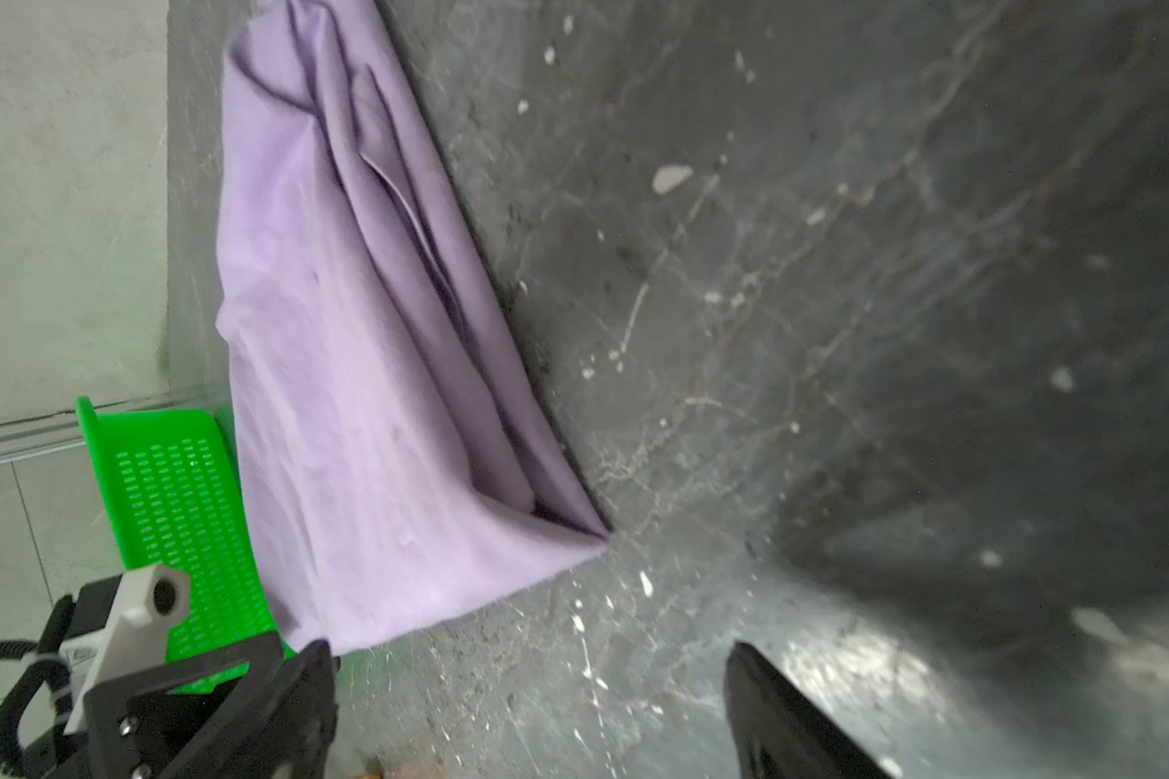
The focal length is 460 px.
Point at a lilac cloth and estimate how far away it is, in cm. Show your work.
Location: (404, 467)
Edge pixels: (224, 82), (458, 615)
Apparent span = √((458 − 224)² + (615 − 82)²) = 582 px
Physical span ≈ 19.4 cm
Distance from the camera = focal length × physical span / apparent span = 460 × 19.4 / 582 = 15.3 cm
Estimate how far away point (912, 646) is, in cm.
9.1
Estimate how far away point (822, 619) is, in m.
0.101
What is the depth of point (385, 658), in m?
0.290
